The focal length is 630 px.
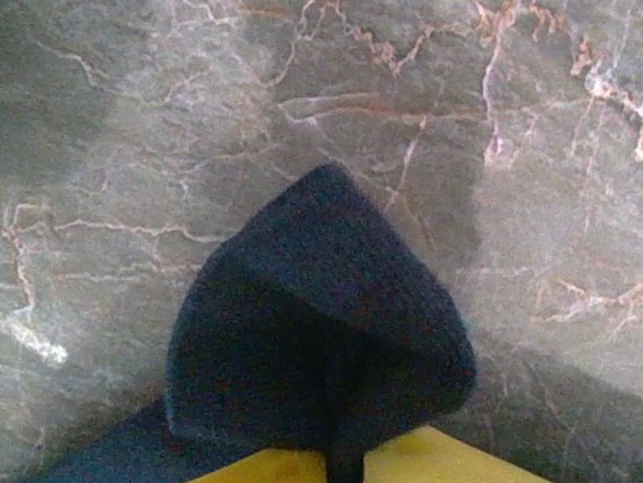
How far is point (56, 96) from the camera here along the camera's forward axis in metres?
0.102

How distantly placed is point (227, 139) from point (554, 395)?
0.250ft

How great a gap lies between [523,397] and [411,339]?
0.043 m

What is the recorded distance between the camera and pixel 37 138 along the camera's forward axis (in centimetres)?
10.4

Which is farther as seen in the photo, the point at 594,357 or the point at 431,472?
the point at 594,357

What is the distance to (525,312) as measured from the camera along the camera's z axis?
0.112 metres

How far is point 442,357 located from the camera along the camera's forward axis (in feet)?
0.282

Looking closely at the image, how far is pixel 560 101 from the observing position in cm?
10.0

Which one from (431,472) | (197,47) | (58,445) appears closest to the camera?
(431,472)

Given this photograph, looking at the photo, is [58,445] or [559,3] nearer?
[559,3]

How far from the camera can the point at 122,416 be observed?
0.122 metres

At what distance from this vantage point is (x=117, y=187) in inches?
4.19

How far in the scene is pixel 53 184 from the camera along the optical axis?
10.7 cm

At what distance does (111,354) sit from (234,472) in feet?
0.163

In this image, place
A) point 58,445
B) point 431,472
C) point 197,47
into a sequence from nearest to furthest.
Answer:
1. point 431,472
2. point 197,47
3. point 58,445

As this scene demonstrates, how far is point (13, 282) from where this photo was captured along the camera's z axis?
4.44 inches

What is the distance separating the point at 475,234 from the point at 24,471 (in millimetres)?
99

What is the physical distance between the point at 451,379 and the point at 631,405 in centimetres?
5.6

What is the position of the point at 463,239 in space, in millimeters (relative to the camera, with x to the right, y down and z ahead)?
(24, 0, 108)

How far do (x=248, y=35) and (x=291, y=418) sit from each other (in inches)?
2.28

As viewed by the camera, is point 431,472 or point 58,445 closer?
point 431,472

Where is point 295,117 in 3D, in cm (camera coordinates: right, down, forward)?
(-0.4, -2.0, 10.2)

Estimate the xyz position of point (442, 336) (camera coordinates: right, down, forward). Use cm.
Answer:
(1.7, 1.3, 8.6)
